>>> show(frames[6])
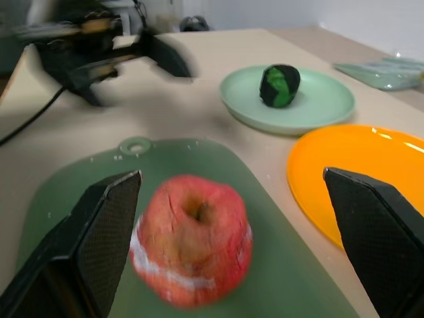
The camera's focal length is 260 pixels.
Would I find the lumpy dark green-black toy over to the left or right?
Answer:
Right
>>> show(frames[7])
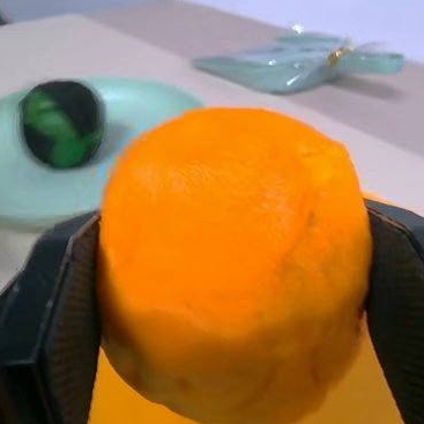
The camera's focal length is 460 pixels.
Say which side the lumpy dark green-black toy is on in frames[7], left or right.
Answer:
Left
